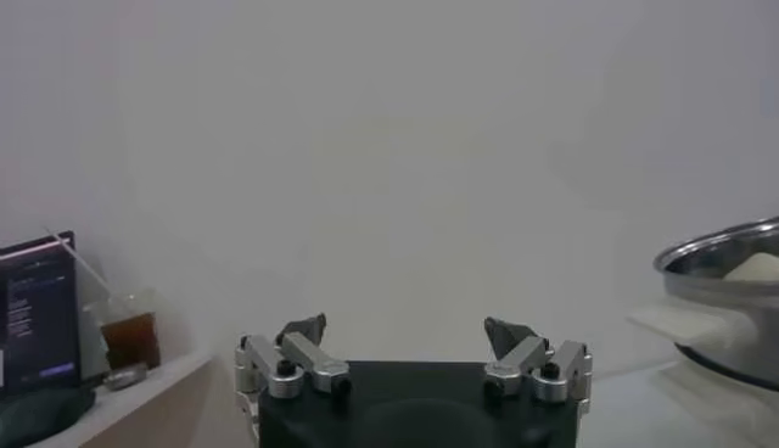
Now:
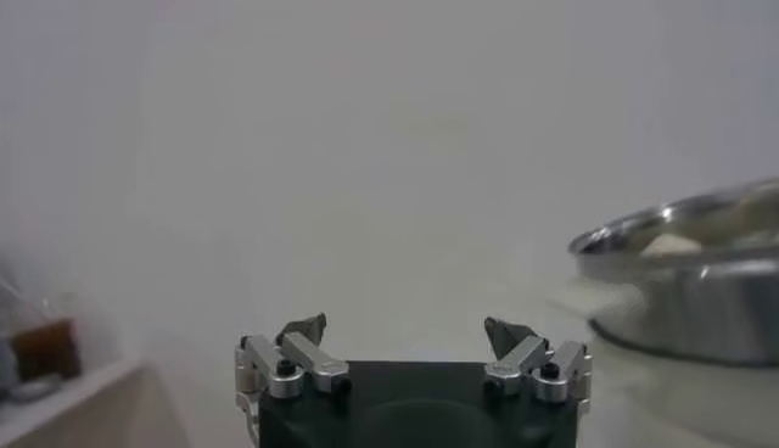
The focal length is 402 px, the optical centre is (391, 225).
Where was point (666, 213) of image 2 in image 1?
[764, 230]
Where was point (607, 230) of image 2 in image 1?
[695, 246]
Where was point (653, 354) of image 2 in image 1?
[762, 387]
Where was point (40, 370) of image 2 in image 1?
[126, 360]
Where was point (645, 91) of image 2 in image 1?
[732, 94]
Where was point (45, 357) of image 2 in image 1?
[131, 347]
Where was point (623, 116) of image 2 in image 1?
[706, 120]
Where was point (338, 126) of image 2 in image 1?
[403, 131]
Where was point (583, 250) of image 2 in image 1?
[669, 266]
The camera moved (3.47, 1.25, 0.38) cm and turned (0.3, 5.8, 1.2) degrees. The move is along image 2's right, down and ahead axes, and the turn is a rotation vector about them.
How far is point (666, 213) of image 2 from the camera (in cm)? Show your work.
In image 1: (764, 230)
Lens distortion: small
Corrected for the turn = (764, 230) rotated by (-0.3, -5.8, -1.2) degrees = (695, 225)
Parallax in x = 695 − 666 = 29 px
Pixels from centre = 695 − 391 = 304 px
Depth = (focal length × move right − pixels from centre × move ahead) / parallax = (402 × 3.47 − 304 × 0.38) / 29 = (1394.94 − 115.52) / 29 = 1279.42 / 29 = 44.1 cm
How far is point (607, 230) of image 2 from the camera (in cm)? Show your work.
In image 1: (695, 246)
Lens distortion: small
Corrected for the turn = (695, 246) rotated by (-0.3, -5.8, -1.2) degrees = (636, 241)
Parallax in x = 636 − 607 = 29 px
Pixels from centre = 636 − 391 = 245 px
Depth = (focal length × move right − pixels from centre × move ahead) / parallax = (402 × 3.47 − 245 × 0.38) / 29 = (1394.94 − 93.1) / 29 = 1301.84 / 29 = 44.9 cm
